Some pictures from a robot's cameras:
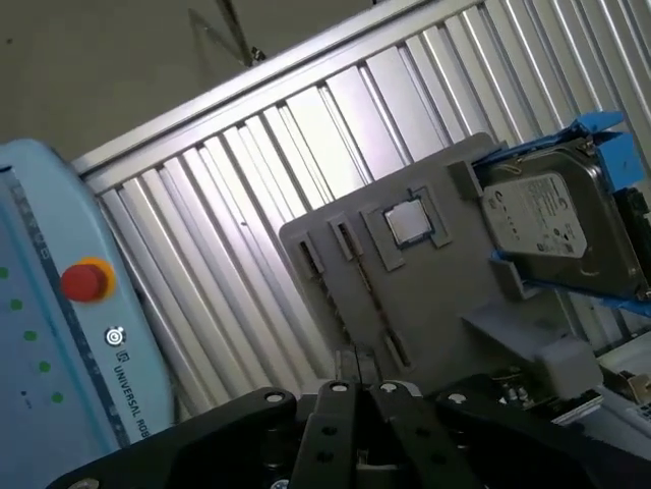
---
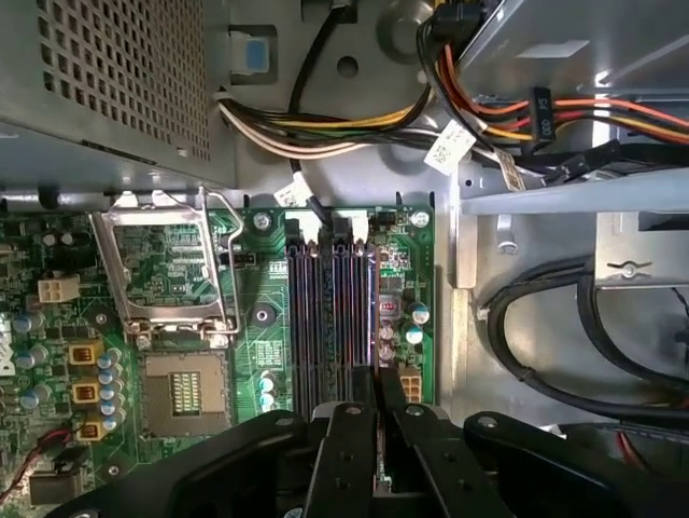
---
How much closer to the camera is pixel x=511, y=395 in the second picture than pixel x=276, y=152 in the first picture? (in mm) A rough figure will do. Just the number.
131
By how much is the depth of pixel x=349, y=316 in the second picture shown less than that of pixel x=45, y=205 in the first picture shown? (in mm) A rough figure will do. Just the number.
121
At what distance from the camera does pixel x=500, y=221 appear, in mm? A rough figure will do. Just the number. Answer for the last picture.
192
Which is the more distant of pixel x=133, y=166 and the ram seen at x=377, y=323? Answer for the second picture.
ram seen at x=377, y=323
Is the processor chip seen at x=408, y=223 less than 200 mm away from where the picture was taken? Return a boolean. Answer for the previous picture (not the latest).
false
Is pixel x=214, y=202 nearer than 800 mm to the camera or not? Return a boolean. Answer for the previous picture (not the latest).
true
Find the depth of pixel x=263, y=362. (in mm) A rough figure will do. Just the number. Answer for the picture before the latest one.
368
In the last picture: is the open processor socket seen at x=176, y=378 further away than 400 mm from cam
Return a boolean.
false
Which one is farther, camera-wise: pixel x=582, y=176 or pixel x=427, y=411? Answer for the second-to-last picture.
pixel x=582, y=176
